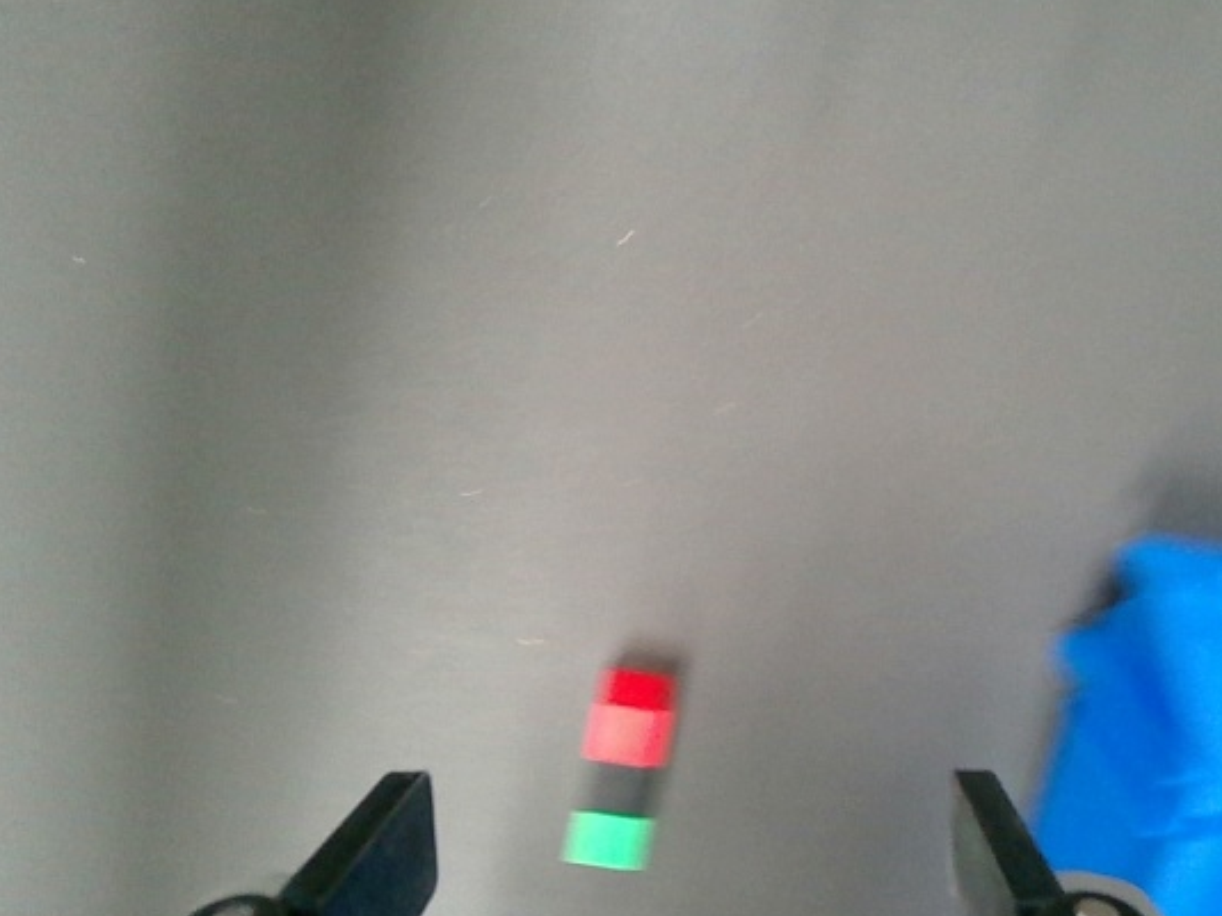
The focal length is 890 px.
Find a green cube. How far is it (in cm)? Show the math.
Position in the image: (601, 841)
Endpoints: (567, 836), (646, 846)
Span in pixels = sqrt((646 - 567)**2 + (846 - 836)**2) = 80 px
True span ~ 4.7 cm
Distance = focal length * true span / span in pixels = 890 * 4.7 / 80 = 52.3 cm
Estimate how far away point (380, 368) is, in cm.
42.1
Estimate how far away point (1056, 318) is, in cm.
43.6
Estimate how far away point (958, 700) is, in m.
0.505
